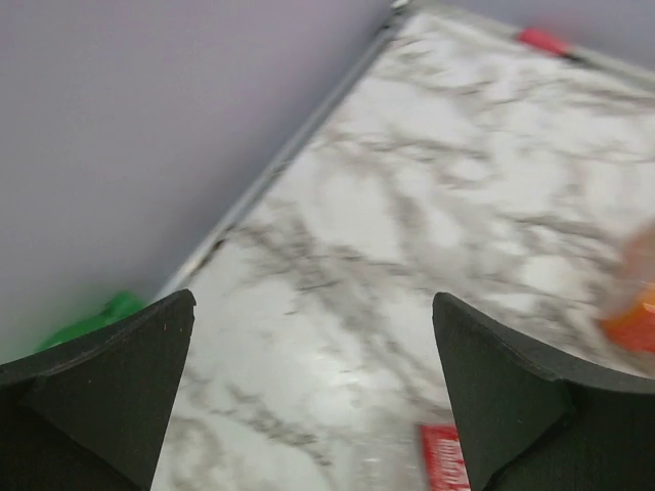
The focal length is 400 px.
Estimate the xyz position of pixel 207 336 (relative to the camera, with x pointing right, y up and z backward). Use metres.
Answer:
(-0.106, -0.073, -0.343)

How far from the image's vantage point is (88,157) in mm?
265

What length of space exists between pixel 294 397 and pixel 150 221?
19.2cm

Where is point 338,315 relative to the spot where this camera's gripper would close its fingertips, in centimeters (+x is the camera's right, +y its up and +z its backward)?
(1.3, -3.7, -19.4)

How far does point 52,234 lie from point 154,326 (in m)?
0.21

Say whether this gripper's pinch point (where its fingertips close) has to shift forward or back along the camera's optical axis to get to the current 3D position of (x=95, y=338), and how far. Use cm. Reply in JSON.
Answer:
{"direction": "back", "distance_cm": 5.1}

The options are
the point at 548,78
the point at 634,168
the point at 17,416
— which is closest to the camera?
the point at 17,416

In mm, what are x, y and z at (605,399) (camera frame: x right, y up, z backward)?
(39, -21, -56)

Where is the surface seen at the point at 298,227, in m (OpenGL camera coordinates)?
(-0.031, 0.022, -0.380)

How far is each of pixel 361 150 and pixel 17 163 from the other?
284 mm

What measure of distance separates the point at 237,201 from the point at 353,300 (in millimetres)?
157

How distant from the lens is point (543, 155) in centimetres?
39.5

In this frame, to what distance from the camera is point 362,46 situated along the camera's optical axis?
48.7 cm

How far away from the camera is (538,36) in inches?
18.12

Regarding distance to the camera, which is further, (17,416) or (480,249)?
(480,249)

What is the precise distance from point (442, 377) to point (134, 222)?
0.28 meters

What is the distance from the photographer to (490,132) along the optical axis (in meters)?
0.41

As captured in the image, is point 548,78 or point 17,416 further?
point 548,78

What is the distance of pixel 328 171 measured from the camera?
1.323ft

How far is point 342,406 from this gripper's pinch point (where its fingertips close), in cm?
19.5

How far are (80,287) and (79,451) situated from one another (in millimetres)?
276

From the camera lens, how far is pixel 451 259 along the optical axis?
0.36 metres

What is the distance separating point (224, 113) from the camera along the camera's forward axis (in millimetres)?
357

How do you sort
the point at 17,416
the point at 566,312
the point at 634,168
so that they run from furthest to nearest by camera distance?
1. the point at 634,168
2. the point at 566,312
3. the point at 17,416

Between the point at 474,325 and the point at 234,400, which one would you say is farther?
the point at 234,400

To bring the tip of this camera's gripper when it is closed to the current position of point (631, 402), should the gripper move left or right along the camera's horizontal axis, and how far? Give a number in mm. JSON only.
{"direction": "right", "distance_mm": 46}

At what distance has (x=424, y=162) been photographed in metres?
0.40
